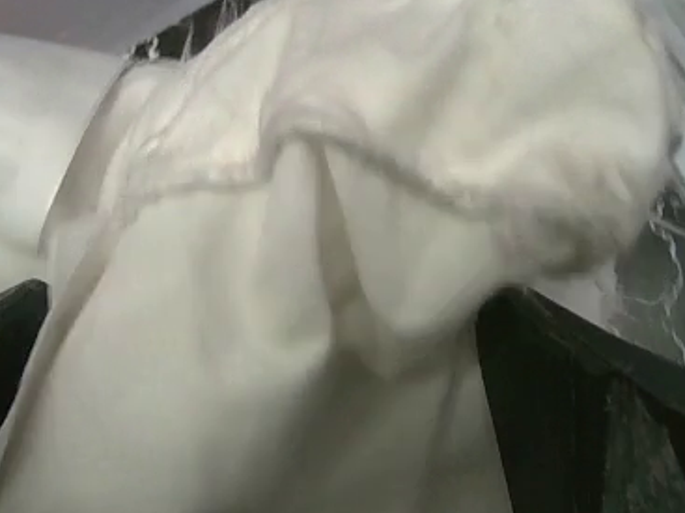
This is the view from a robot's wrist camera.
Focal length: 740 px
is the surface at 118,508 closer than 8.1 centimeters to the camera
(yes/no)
no
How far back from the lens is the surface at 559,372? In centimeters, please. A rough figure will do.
about 10 centimeters
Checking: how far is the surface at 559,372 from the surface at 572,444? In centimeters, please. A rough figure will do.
about 1 centimeter
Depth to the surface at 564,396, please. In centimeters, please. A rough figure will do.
about 10 centimeters
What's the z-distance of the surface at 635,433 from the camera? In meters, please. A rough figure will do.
about 0.08 meters
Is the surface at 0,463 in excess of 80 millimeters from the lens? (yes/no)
yes
